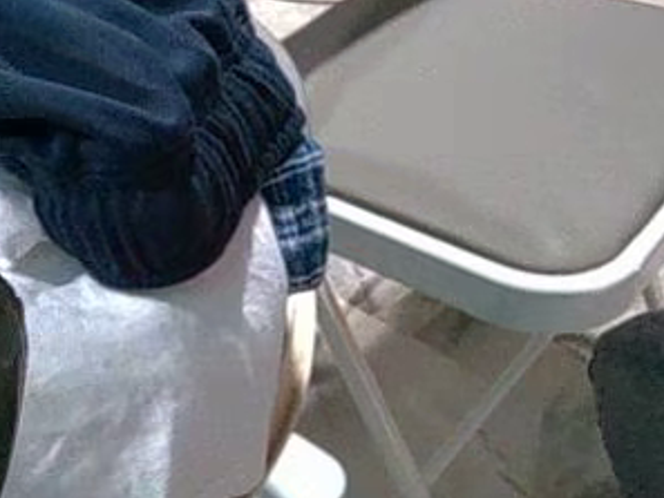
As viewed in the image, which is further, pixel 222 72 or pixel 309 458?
pixel 309 458

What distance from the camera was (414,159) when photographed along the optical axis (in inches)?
26.17

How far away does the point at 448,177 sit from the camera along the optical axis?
2.120 ft

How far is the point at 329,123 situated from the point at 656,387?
2.058 ft

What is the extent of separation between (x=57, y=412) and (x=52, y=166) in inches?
2.85

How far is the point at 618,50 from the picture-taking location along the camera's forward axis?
77.9 cm

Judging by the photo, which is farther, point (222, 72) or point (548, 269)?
point (548, 269)

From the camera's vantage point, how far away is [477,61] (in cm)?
77.6

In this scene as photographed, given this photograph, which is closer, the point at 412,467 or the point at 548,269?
the point at 548,269

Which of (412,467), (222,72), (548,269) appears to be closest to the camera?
(222,72)

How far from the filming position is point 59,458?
26.1 cm

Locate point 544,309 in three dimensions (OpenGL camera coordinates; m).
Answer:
(0.129, -0.038, -0.572)

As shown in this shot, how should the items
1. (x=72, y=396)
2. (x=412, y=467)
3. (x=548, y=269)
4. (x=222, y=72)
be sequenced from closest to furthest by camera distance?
(x=72, y=396) → (x=222, y=72) → (x=548, y=269) → (x=412, y=467)

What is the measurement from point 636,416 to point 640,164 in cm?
59.0

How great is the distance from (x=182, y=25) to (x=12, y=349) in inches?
8.93

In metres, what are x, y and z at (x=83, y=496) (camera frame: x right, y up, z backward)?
(-0.076, -0.076, -0.268)

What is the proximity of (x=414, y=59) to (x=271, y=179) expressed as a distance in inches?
19.15

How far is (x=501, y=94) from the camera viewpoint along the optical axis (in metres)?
0.73

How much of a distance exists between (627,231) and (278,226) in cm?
34.0

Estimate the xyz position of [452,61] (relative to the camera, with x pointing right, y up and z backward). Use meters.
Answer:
(0.098, 0.154, -0.779)

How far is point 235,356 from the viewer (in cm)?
29.9

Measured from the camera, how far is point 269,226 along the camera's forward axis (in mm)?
321

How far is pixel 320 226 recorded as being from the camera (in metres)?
0.34
